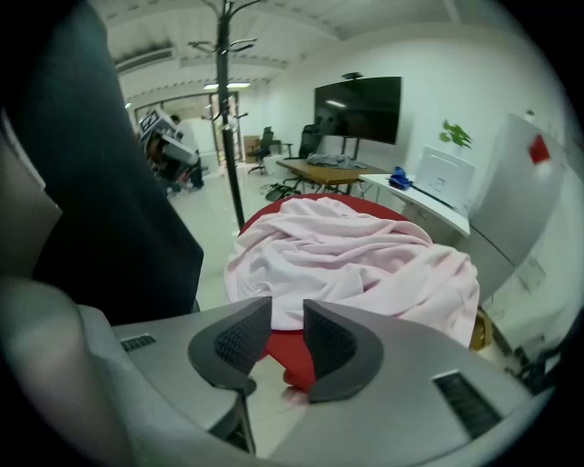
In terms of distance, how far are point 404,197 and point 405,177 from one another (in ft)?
0.55

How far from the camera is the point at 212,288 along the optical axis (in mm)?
988

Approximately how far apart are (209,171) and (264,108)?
260.9 centimetres

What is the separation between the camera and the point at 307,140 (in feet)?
7.73

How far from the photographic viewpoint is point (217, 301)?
2.968 feet

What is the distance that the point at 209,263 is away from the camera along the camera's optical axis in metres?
1.19

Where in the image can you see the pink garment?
[356,261]

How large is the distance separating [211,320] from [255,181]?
10.057ft

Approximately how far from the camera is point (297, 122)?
2.58m

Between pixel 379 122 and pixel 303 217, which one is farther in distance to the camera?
pixel 379 122

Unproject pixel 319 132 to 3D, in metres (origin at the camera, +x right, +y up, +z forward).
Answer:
(0.432, 1.407, 1.688)

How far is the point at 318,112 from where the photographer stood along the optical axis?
155.7 cm

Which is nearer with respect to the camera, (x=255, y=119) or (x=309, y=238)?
(x=309, y=238)

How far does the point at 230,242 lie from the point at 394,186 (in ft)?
4.87

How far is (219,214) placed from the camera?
6.001 ft

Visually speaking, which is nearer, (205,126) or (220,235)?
(220,235)

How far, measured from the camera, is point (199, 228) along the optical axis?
1.58 meters

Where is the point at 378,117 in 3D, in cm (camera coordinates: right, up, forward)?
(89.1, 114.7, 99.5)
